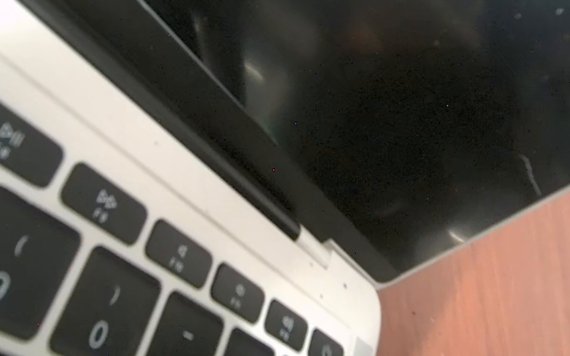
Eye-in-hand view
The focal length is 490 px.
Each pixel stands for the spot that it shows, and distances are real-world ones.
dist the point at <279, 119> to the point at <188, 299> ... 4.0 cm.
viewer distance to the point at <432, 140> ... 12.0 cm.
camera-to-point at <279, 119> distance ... 11.1 cm.
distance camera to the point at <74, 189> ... 8.1 cm.
